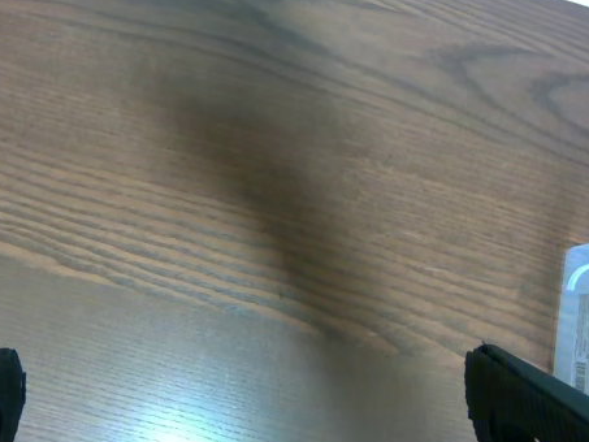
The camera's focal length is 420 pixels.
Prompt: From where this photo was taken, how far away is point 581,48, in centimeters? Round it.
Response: I'd estimate 41 cm.

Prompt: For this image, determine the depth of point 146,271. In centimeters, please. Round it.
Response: Looks like 30 cm.

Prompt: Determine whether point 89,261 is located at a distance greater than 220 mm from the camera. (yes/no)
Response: yes

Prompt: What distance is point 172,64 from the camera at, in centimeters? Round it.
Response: About 33 cm from the camera.

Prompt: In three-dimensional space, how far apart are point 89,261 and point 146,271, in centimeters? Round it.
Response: Best guess: 4 cm.

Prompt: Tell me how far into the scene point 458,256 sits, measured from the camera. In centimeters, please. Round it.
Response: About 35 cm from the camera.

